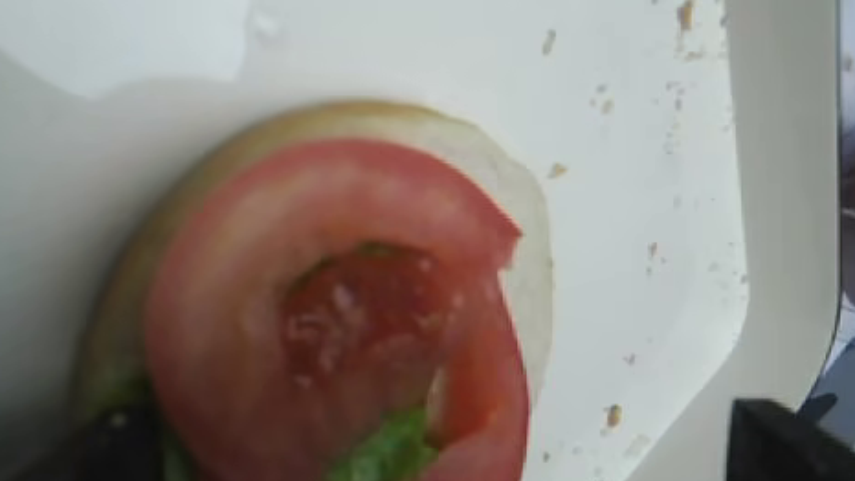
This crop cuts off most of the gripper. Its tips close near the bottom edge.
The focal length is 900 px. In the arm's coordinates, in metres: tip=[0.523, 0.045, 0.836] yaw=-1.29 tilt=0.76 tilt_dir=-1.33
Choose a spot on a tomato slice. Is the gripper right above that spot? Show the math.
Tomato slice: pixel (325, 302)
Spot straight below the gripper: (361, 411)
Gap right in the image ≈ -0.003 m
Gap up in the image ≈ 0.018 m
Image right, in the arm's axes = (cos(yaw), sin(yaw)) = (cos(-1.29), sin(-1.29)) = (0.277, -0.961)
Image up, in the arm's axes = (-sin(yaw), cos(yaw)) = (0.961, 0.277)
Move = gap right × image right + gap up × image up = -0.003 × (0.277, -0.961) + 0.018 × (0.961, 0.277) = (0.016, 0.008) m
New position = tip + move = (0.523, 0.045) + (0.016, 0.008) = (0.539, 0.053) m
Length of the move = √(0.016² + 0.008²) = 0.018 m
Lined up (within 0.02 m)? 0.018 < 0.02, so yes
